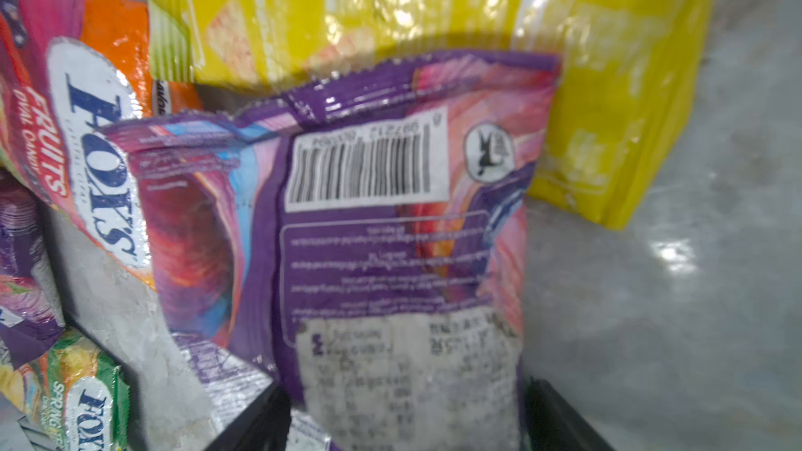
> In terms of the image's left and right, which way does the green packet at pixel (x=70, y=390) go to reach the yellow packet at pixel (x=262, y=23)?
right
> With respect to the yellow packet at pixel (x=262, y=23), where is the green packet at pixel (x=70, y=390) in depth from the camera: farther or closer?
farther
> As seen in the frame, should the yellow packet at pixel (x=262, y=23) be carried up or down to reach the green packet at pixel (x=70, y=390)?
down
